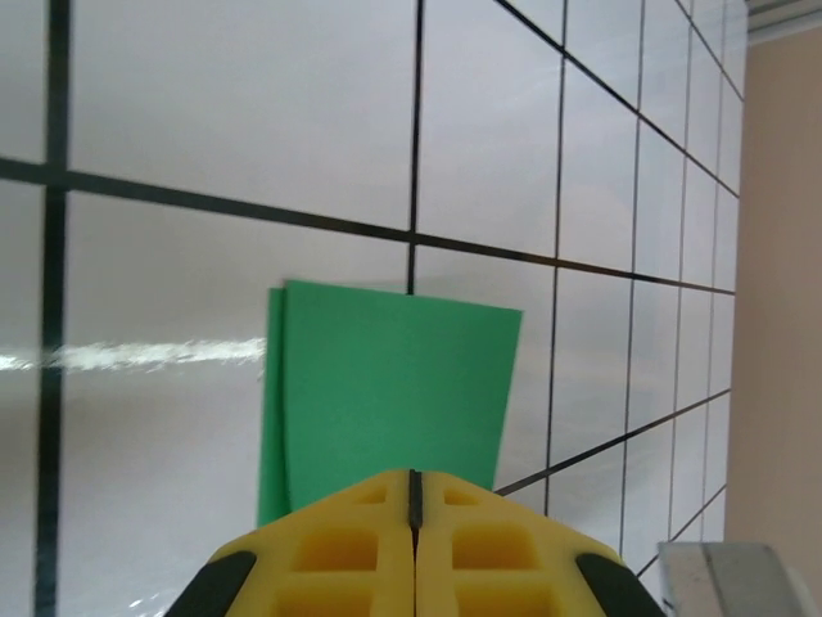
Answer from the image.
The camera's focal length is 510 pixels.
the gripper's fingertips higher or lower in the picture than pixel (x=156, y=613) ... higher
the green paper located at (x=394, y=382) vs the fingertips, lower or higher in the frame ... higher
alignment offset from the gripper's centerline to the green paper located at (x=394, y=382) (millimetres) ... 6 left, then 21 down
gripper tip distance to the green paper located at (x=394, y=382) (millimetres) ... 71
